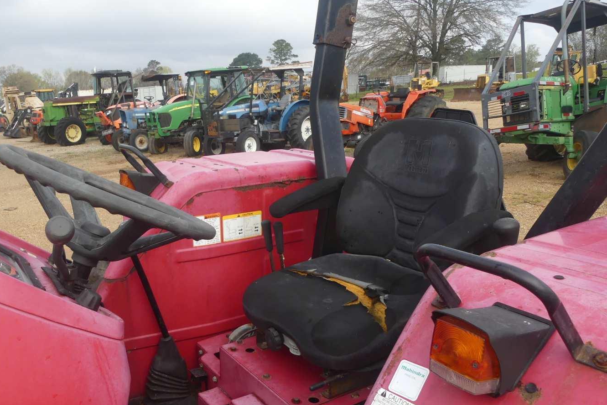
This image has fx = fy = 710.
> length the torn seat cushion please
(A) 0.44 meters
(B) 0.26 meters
A
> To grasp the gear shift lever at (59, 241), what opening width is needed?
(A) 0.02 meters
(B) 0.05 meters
B
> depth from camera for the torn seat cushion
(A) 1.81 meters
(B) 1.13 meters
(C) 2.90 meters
A
